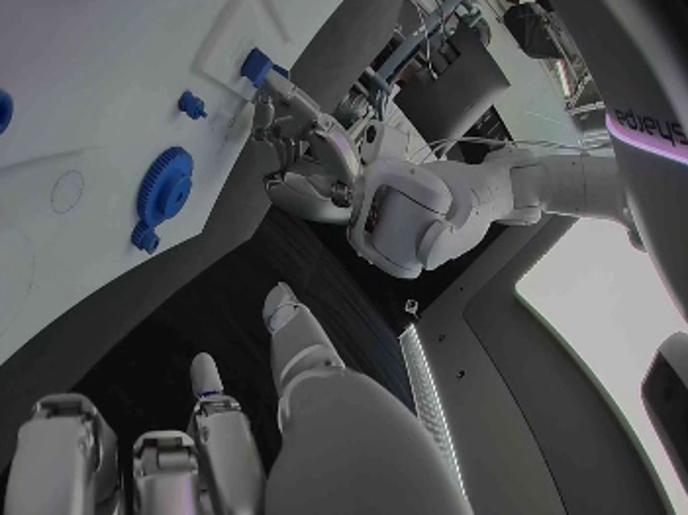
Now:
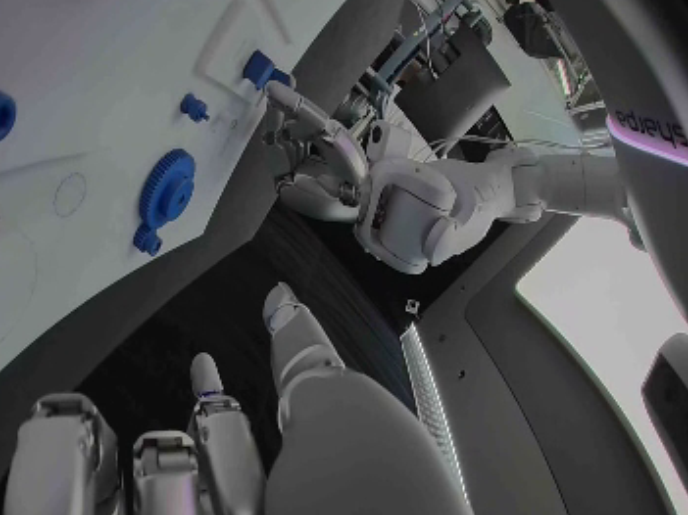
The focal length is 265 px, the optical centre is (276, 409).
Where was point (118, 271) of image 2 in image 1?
[116, 269]
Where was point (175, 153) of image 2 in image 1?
[173, 151]
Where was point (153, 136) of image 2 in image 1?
[151, 133]
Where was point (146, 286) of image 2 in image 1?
[144, 285]
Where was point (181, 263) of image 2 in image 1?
[179, 261]
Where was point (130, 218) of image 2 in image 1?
[128, 215]
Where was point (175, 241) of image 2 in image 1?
[173, 239]
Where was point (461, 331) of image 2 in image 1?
[460, 332]
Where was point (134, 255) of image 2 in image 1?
[132, 253]
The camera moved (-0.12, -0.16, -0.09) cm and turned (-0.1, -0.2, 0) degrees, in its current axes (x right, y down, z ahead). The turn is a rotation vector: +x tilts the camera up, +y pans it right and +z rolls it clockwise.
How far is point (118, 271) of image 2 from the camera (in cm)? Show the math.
Same point in image 1: (116, 269)
Lens distortion: too large to triangulate
Depth by eye ~ 20.5 cm
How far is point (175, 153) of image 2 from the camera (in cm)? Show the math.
Same point in image 1: (173, 151)
Lens distortion: too large to triangulate
Depth by eye ~ 16.1 cm
